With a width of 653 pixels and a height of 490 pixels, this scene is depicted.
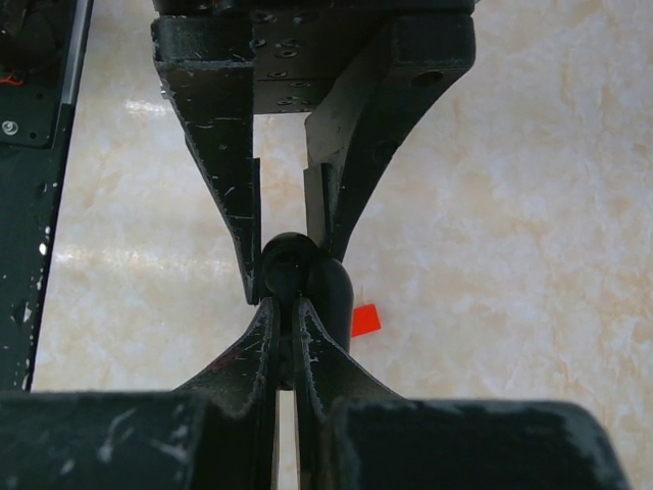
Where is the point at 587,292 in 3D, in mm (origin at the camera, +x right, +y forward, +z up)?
(281, 490, -51)

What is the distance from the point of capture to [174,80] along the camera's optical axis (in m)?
0.09

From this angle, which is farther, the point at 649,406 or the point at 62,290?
the point at 649,406

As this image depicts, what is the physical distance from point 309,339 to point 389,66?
0.215 ft

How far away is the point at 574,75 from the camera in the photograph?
1.684 ft

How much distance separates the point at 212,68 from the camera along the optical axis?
3.61 inches

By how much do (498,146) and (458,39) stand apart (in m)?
0.42

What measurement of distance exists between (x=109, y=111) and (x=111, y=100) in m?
0.01

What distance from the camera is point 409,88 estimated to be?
0.364 feet

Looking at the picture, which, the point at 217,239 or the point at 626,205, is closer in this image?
the point at 217,239

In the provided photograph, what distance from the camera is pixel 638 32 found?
532 millimetres

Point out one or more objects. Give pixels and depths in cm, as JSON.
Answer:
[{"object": "charging case", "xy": [289, 264], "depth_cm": 15.9}]

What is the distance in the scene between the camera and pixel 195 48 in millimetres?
89

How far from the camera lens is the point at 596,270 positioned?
49.4cm

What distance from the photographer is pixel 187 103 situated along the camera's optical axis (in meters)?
0.10

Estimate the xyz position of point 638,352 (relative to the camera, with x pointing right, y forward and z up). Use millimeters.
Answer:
(337, 493, -117)

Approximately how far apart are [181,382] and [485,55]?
473 millimetres

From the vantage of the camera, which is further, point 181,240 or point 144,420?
point 181,240
